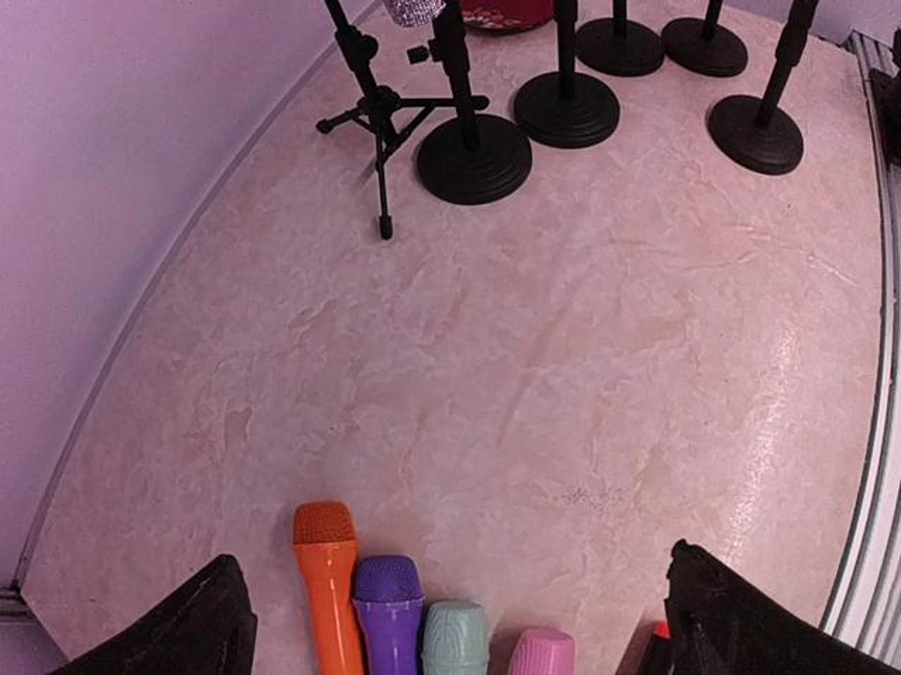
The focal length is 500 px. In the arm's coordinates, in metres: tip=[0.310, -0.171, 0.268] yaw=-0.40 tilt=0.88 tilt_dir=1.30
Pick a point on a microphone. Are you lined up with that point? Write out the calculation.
Microphone: at (386, 587)
Spot straight below the gripper: (518, 555)
Error right in the image ~ -0.083 m
Error up in the image ~ -0.019 m
Image right, in the arm's axes = (cos(yaw), sin(yaw)) = (cos(-0.40), sin(-0.40)) = (0.921, -0.389)
Image up, in the arm's axes = (-sin(yaw), cos(yaw)) = (0.389, 0.921)
Move = error right * image right + error up * image up = -0.083 * (0.921, -0.389) + (-0.019) * (0.389, 0.921) = (-0.084, 0.015) m
New position = tip + move = (0.310, -0.171) + (-0.084, 0.015) = (0.226, -0.156) m
Length of the move = sqrt((-0.084)**2 + 0.015**2) = 0.085 m
Lined up (within 0.02 m)? 0.085 >= 0.02, so no
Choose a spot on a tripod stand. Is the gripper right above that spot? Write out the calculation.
Tripod stand: at (380, 101)
Spot straight below the gripper: (518, 555)
Error right in the image ~ -0.092 m
Error up in the image ~ 0.380 m
Image right, in the arm's axes = (cos(yaw), sin(yaw)) = (cos(-0.40), sin(-0.40)) = (0.921, -0.389)
Image up, in the arm's axes = (-sin(yaw), cos(yaw)) = (0.389, 0.921)
Move = error right * image right + error up * image up = -0.092 * (0.921, -0.389) + 0.380 * (0.389, 0.921) = (0.063, 0.386) m
New position = tip + move = (0.310, -0.171) + (0.063, 0.386) = (0.373, 0.215) m
Length of the move = sqrt(0.063**2 + 0.386**2) = 0.391 m
Lined up (within 0.02 m)? 0.391 >= 0.02, so no
